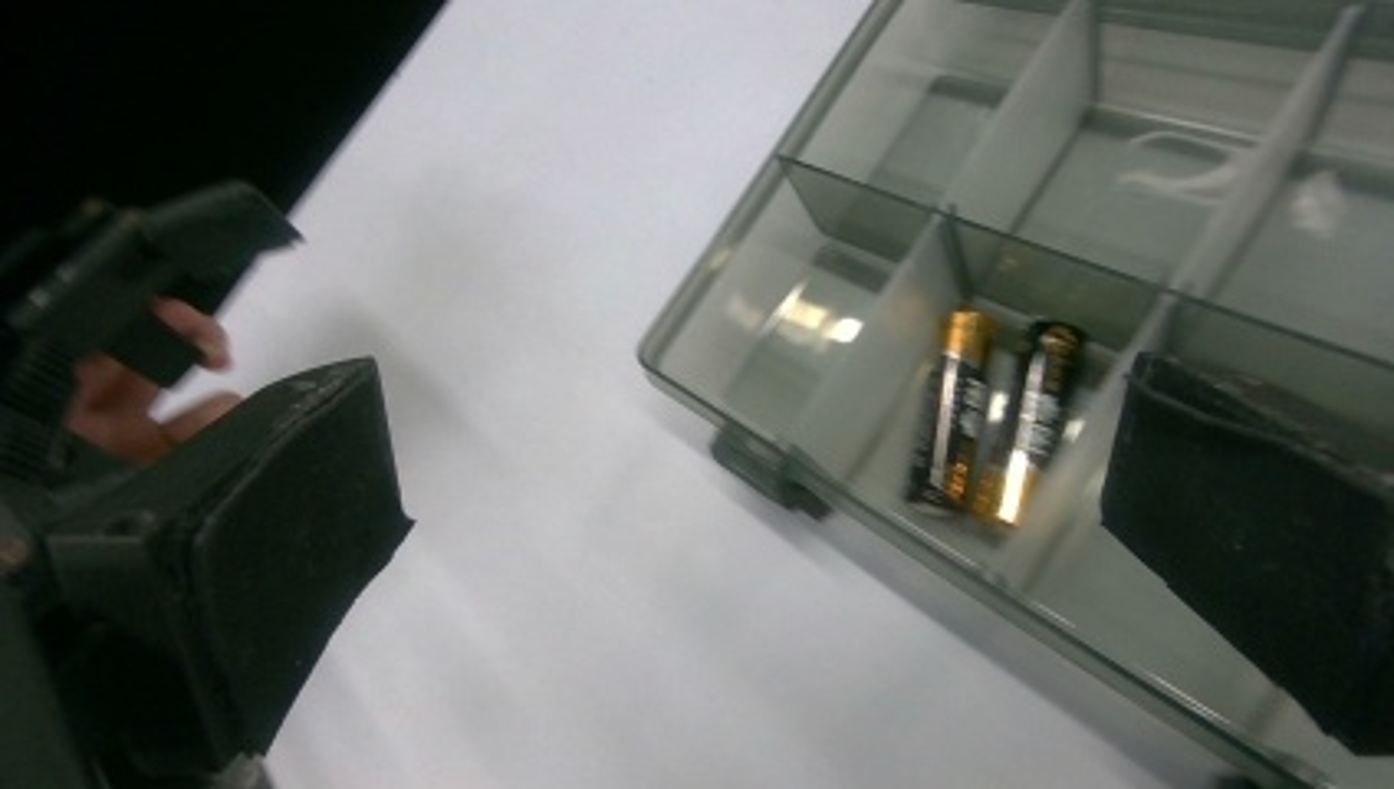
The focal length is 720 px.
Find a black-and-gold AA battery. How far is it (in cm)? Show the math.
Location: (955, 389)
Edges: (935, 507), (972, 314)
Apparent span = sqrt((972 - 935)^2 + (507 - 314)^2) = 197 px
Actual span ≈ 4.7 cm
Distance = focal length * actual span / apparent span = 720 * 4.7 / 197 = 17.2 cm
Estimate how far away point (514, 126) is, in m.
0.311
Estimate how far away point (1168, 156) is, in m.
0.173
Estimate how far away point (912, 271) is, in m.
0.154
